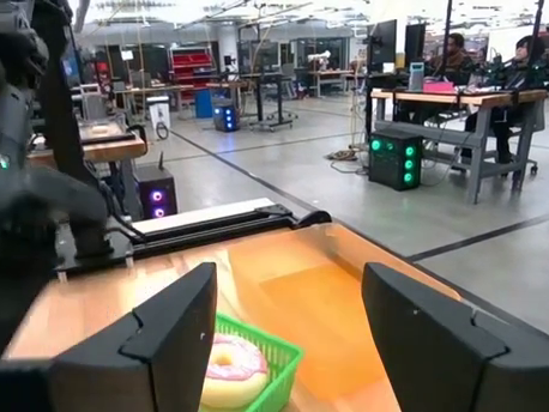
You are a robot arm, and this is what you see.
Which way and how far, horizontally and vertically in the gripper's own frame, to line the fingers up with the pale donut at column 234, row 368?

left by 0.031 m, down by 0.180 m

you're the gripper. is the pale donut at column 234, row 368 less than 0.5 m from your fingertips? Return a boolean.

true

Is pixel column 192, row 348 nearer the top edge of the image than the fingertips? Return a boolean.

false

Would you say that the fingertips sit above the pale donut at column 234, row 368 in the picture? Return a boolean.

true

